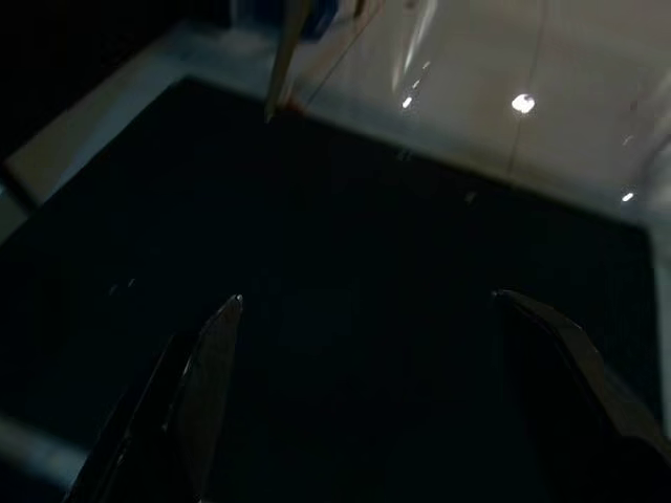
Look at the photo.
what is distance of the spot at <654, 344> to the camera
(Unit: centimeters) 84.7cm
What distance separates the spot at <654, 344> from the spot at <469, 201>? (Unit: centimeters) 46.4cm
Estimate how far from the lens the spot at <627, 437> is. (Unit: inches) 2.5in
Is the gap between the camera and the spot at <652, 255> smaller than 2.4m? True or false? true
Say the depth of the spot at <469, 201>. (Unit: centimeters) 100.6cm
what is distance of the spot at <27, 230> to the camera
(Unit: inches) 34.0in
